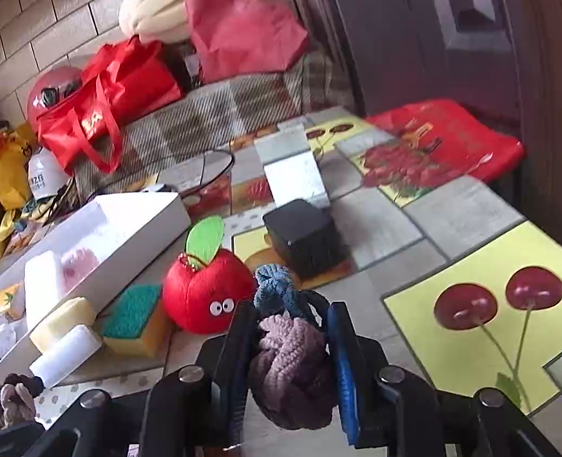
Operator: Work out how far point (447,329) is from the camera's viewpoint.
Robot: about 166 millimeters
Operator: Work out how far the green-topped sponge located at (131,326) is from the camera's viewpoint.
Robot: about 223 millimeters
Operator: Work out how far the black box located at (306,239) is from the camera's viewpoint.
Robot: about 240 millimeters
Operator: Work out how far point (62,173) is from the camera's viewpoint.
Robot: about 848 millimeters
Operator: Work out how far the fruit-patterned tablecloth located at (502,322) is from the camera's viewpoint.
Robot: about 151 millimeters
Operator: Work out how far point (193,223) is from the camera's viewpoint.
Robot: about 406 millimeters
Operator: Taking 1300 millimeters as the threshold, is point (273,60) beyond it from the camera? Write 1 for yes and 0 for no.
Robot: 0
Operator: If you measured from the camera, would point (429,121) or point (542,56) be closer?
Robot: point (542,56)
